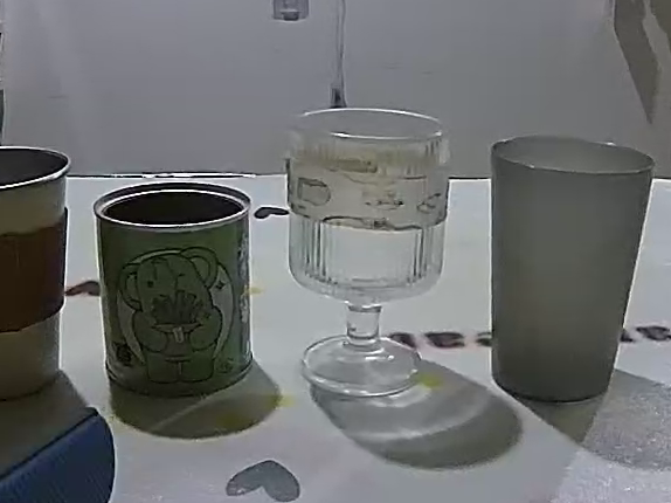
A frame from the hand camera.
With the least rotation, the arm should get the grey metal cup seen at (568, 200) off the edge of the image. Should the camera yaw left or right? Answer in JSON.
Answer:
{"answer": "left"}
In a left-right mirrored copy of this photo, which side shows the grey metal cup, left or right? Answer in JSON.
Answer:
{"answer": "left"}
